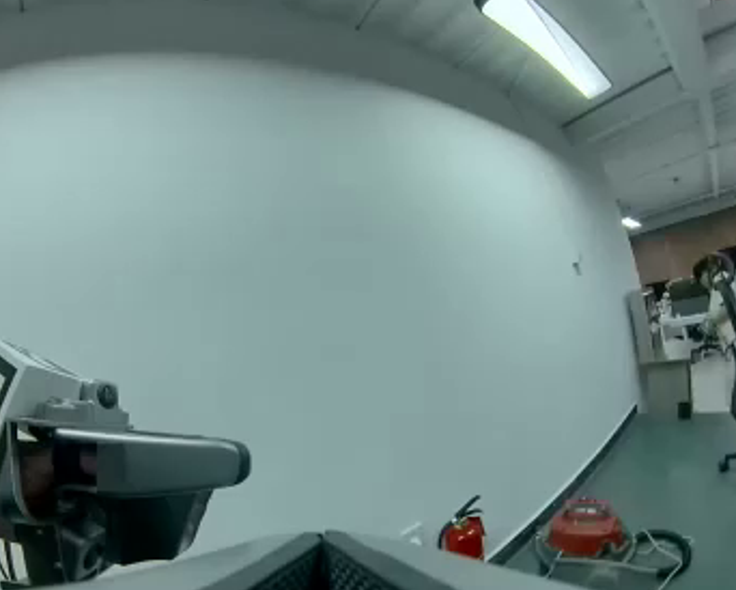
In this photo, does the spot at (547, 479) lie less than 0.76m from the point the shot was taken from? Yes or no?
No

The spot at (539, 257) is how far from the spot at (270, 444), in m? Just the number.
1.69

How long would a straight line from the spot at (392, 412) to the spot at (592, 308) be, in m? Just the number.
1.87

